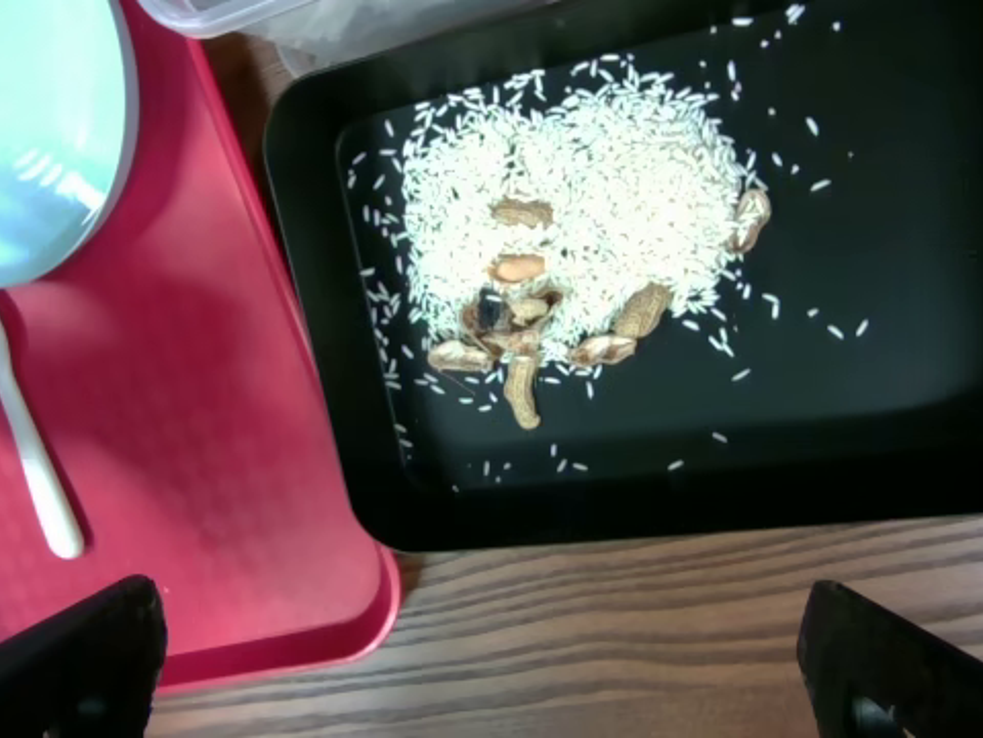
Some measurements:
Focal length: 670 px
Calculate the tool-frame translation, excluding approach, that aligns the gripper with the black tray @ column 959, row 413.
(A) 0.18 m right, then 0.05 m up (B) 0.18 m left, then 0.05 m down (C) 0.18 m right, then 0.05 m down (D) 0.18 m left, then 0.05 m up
(C)
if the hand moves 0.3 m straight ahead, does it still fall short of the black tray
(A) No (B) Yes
(A)
